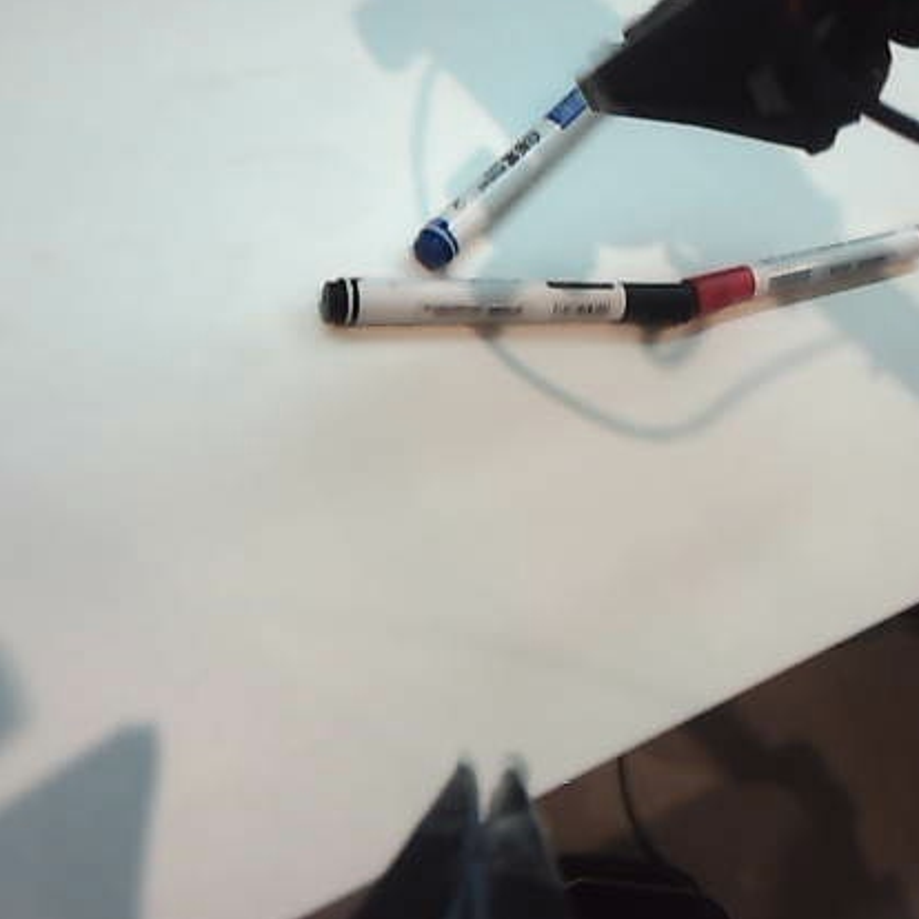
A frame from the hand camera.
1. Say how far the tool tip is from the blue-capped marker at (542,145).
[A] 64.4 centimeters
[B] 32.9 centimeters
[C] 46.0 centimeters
B
